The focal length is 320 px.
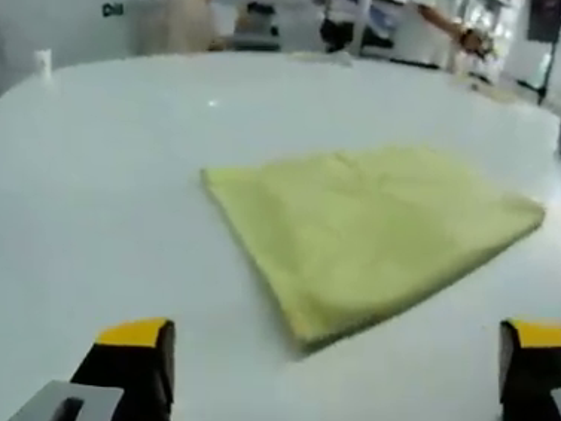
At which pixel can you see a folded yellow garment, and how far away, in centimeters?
[362,223], 29.2 centimeters

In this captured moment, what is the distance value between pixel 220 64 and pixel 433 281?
2.749 ft

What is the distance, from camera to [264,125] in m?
0.48

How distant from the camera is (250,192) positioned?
1.047 feet

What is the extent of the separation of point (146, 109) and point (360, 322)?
1.596 feet

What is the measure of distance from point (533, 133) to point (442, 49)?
955mm

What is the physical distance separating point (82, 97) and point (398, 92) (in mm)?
804

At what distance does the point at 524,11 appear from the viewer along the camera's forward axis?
3135mm

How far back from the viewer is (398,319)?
0.21 meters

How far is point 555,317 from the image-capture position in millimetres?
195

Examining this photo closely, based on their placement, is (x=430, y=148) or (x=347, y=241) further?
(x=430, y=148)

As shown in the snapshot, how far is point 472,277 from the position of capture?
24.2 centimetres

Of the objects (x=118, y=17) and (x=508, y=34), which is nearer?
(x=118, y=17)

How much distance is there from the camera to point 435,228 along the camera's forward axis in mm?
293

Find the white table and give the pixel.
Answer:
[42,216]

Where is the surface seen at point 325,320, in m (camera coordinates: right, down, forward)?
(0.028, 0.073, 0.200)

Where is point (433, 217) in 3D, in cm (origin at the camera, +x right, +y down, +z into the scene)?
(16.0, 1.0, 30.7)

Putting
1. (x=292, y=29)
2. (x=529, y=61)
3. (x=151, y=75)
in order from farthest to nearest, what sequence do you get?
(x=529, y=61) > (x=292, y=29) > (x=151, y=75)

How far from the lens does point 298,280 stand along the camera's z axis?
0.754ft
